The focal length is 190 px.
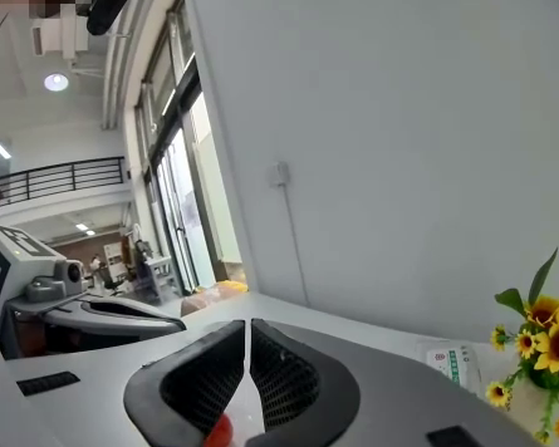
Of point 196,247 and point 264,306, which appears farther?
point 196,247

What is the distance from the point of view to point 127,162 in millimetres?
3369

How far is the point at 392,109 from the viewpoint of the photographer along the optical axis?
434 millimetres

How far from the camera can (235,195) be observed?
92.2 cm

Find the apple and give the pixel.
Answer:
[216, 436]

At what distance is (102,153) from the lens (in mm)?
3436

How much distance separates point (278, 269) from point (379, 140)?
0.62 meters

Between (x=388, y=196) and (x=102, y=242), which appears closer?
(x=388, y=196)

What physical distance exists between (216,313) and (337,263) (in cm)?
51.2

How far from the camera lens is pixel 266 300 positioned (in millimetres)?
768

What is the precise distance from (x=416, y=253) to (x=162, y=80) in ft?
11.84

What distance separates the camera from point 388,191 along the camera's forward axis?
1.613 feet

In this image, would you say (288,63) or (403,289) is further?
(288,63)

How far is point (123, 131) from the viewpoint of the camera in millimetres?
3349

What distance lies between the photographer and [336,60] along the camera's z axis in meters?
0.48

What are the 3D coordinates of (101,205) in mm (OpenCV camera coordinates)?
(-4402, -487, 3474)

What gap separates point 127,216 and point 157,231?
178.6cm

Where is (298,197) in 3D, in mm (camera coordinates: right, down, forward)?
(70, -94, 696)
